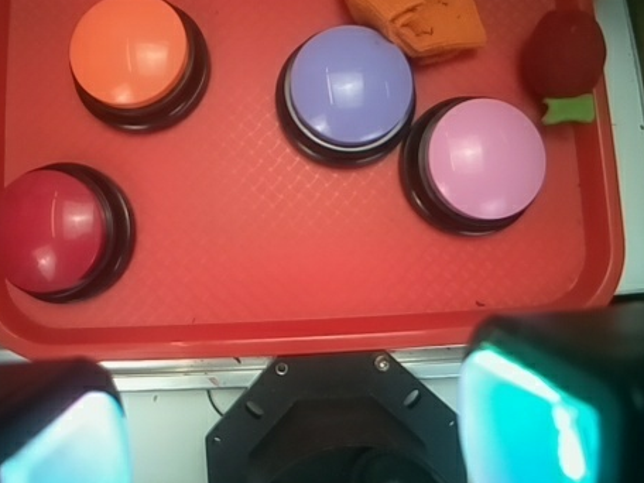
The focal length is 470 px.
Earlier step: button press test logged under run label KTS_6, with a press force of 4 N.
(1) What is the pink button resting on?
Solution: The red tray
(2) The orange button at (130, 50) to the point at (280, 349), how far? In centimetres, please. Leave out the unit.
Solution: 20.0
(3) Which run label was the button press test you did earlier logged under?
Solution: The button press test was logged under run label KTS_6.
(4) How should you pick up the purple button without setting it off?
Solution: Grip its black base from the sides
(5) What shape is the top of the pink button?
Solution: It is a round, smooth dome.
